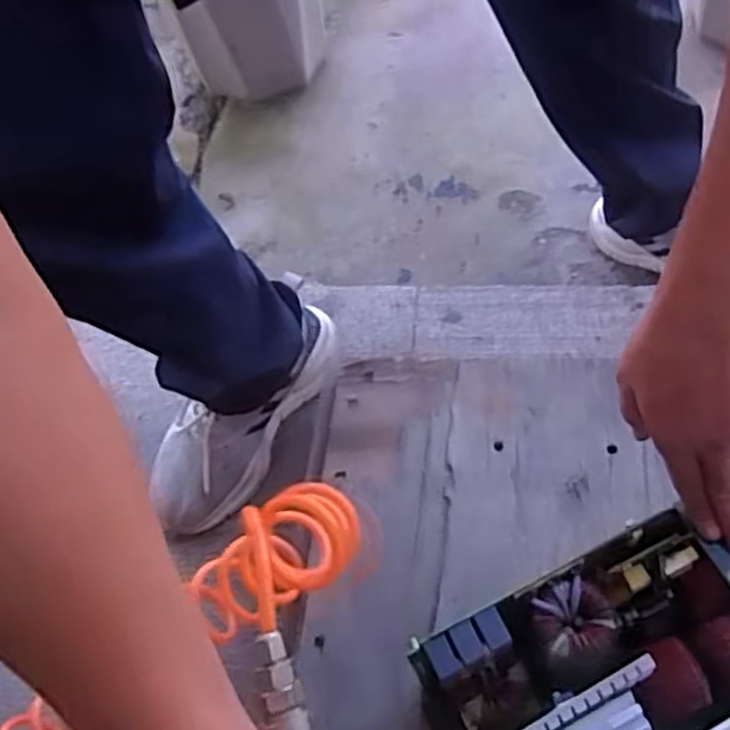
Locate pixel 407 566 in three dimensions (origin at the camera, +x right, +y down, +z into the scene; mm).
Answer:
(37, 160, 605)

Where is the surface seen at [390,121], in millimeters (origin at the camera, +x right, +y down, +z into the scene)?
(51, -403, 1284)

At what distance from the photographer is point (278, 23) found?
1.23 meters

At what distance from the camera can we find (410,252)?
3.597ft

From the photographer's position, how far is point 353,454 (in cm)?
67.2

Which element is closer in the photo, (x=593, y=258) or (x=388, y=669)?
(x=388, y=669)

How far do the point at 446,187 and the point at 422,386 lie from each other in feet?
1.79

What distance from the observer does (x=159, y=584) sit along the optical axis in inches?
12.39

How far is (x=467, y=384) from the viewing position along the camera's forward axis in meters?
0.69

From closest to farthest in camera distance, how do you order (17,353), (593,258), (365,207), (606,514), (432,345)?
(17,353), (606,514), (432,345), (593,258), (365,207)

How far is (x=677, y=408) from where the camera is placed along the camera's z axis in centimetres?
40.0

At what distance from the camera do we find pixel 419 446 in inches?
26.14

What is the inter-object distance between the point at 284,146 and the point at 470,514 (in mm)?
851

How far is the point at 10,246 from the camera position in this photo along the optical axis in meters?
0.28

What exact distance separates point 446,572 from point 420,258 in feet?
1.90

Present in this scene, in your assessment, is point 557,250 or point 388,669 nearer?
point 388,669

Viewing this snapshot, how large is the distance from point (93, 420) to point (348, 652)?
1.144ft

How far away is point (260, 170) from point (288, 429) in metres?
0.55

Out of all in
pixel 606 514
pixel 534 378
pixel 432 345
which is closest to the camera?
pixel 606 514

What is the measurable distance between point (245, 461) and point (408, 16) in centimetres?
102.5

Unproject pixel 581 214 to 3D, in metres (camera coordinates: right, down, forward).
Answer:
(0.324, -0.221, 1.099)

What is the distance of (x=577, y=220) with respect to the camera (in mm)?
1093

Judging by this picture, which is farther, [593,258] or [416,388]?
[593,258]
